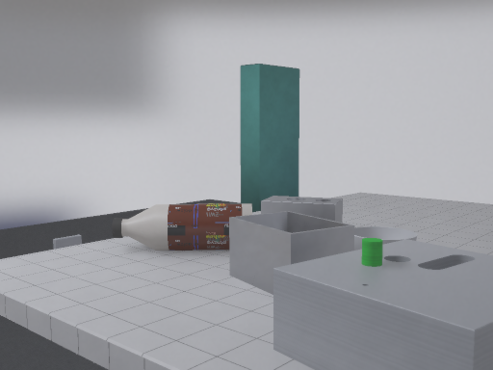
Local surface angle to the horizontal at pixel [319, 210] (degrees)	90
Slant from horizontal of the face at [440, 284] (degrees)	0
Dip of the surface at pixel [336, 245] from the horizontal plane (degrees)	90
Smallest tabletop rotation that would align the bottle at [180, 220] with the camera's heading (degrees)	88
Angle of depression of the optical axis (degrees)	6
